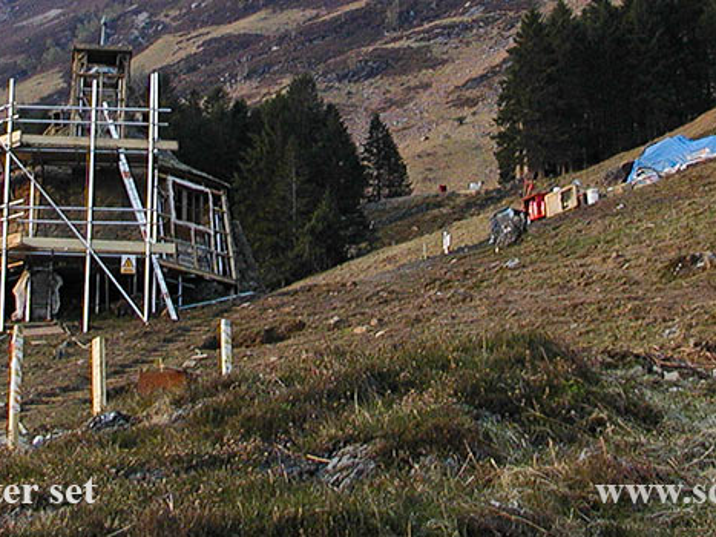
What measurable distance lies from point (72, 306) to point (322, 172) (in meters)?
22.9

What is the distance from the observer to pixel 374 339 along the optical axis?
16349mm

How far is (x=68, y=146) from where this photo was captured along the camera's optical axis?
79.6ft

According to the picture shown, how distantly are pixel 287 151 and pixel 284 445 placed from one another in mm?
38006

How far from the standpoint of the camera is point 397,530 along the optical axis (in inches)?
211

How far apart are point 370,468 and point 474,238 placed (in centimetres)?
2317

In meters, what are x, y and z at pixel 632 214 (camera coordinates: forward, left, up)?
(26.57, -6.97, 1.38)

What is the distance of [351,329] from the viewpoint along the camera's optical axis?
60.4ft

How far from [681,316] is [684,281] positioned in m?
3.60

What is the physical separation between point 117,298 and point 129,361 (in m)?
7.72

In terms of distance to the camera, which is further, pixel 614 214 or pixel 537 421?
pixel 614 214

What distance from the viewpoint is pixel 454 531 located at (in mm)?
5269

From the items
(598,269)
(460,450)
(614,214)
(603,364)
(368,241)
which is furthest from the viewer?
(368,241)

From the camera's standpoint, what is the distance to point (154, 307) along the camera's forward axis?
2378cm

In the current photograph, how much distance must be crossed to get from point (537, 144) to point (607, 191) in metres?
21.3

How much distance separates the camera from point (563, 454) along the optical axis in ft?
23.0

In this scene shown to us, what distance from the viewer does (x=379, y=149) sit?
6684 centimetres

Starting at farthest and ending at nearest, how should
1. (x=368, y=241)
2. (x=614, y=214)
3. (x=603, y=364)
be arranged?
(x=368, y=241)
(x=614, y=214)
(x=603, y=364)

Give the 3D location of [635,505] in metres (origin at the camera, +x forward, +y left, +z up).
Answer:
(6.05, -1.60, -1.37)

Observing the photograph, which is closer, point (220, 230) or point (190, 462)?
point (190, 462)

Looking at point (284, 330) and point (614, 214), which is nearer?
point (284, 330)

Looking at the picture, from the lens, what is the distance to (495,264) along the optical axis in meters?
23.7

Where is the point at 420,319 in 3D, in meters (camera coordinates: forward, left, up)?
(18.14, -1.09, -0.89)
